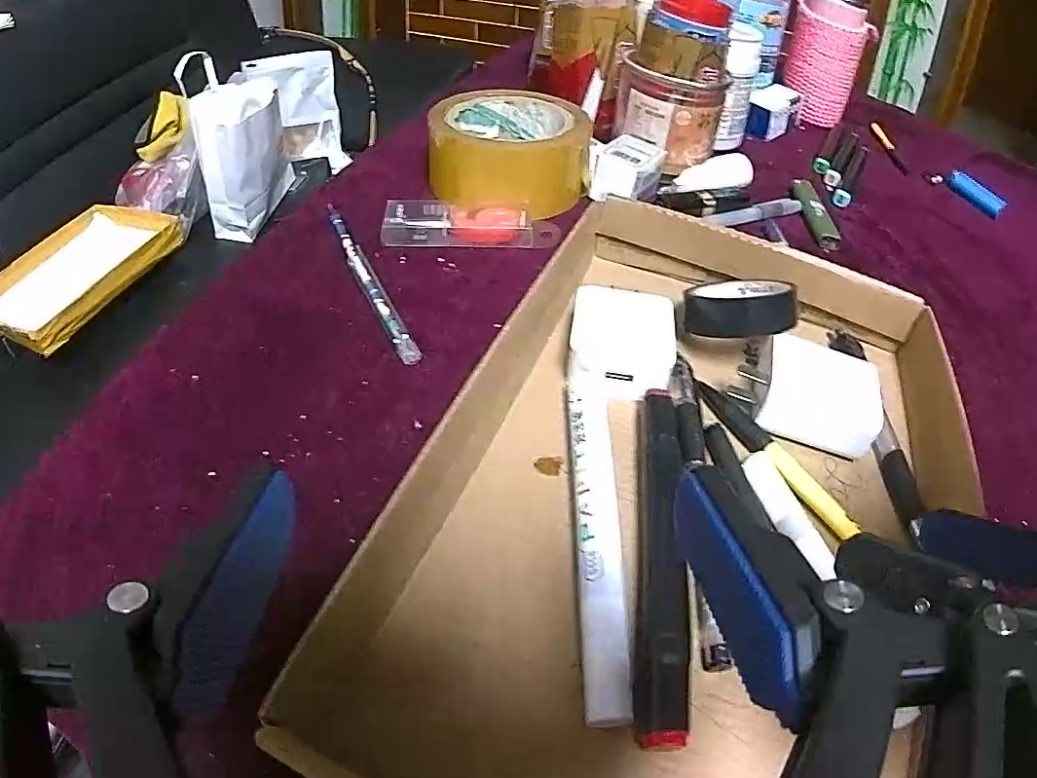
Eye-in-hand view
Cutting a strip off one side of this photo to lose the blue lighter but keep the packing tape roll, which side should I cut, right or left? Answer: right
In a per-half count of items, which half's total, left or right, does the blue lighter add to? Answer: right
